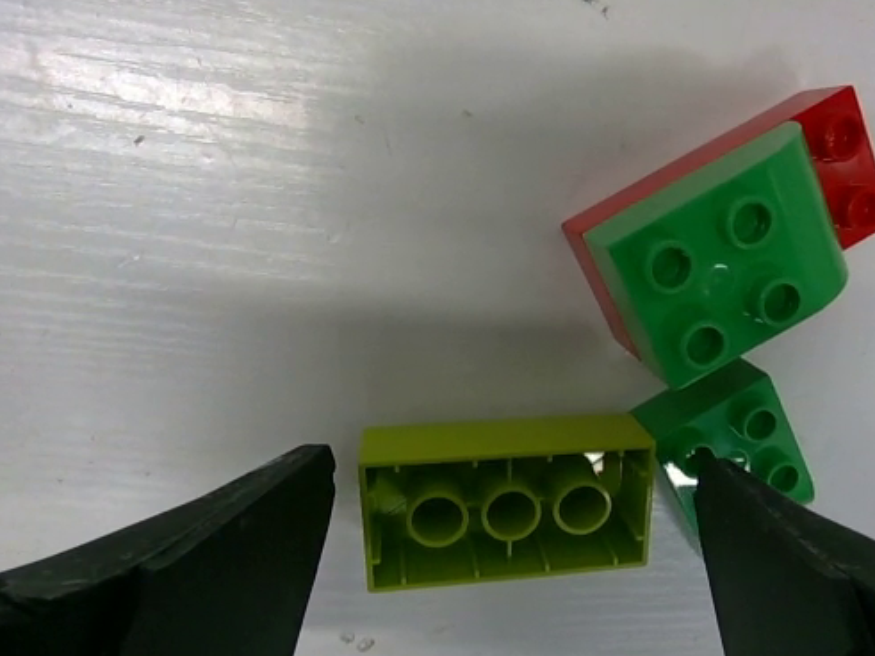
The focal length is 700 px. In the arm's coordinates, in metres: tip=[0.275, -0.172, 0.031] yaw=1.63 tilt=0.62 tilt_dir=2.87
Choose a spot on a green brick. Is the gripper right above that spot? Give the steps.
Green brick: at (515, 498)
Spot straight below the gripper: (509, 466)
Gap right in the picture ≈ 0.002 m
Gap up in the picture ≈ -0.009 m
Picture right, in the arm's axes = (cos(yaw), sin(yaw)) = (cos(1.63), sin(1.63)) = (-0.059, 0.998)
Picture up, in the arm's axes = (-sin(yaw), cos(yaw)) = (-0.998, -0.059)
Move = gap right * picture right + gap up * picture up = 0.002 * (-0.059, 0.998) + (-0.009) * (-0.998, -0.059) = (0.009, 0.003) m
Target = tip + move = (0.275, -0.172) + (0.009, 0.003) = (0.284, -0.169) m
Distance to move = sqrt(0.009^2 + 0.003^2) = 0.009 m
Lined up (within 0.02 m)? 0.009 < 0.02, so yes
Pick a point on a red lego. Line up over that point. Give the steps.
Red lego: at (829, 114)
Spot straight below the gripper: (509, 466)
Gap right in the picture ≈ 0.066 m
Gap up in the picture ≈ 0.072 m
Picture right, in the arm's axes = (cos(yaw), sin(yaw)) = (cos(1.63), sin(1.63)) = (-0.059, 0.998)
Picture up, in the arm's axes = (-sin(yaw), cos(yaw)) = (-0.998, -0.059)
Move = gap right * picture right + gap up * picture up = 0.066 * (-0.059, 0.998) + 0.072 * (-0.998, -0.059) = (-0.076, 0.062) m
Target = tip + move = (0.275, -0.172) + (-0.076, 0.062) = (0.199, -0.110) m
Distance to move = sqrt((-0.076)^2 + 0.062^2) = 0.098 m
Lined up already (within 0.02 m)? 0.098 >= 0.02, so no
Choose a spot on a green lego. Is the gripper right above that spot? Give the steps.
Green lego: at (729, 414)
Spot straight below the gripper: (509, 466)
Gap right in the picture ≈ 0.051 m
Gap up in the picture ≈ 0.008 m
Picture right, in the arm's axes = (cos(yaw), sin(yaw)) = (cos(1.63), sin(1.63)) = (-0.059, 0.998)
Picture up, in the arm's axes = (-sin(yaw), cos(yaw)) = (-0.998, -0.059)
Move = gap right * picture right + gap up * picture up = 0.051 * (-0.059, 0.998) + 0.008 * (-0.998, -0.059) = (-0.011, 0.050) m
Target = tip + move = (0.275, -0.172) + (-0.011, 0.050) = (0.264, -0.122) m
Distance to move = sqrt((-0.011)^2 + 0.050^2) = 0.051 m
Lined up (within 0.02 m)? 0.051 >= 0.02, so no
